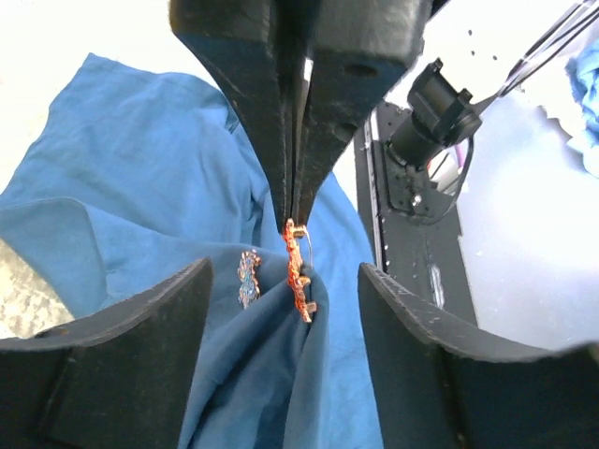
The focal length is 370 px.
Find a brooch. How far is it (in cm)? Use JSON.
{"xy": [298, 281], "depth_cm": 16.0}
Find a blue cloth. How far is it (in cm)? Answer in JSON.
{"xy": [140, 181], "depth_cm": 36.4}
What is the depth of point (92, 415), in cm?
6.8
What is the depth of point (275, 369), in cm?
18.2
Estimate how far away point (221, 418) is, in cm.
18.0
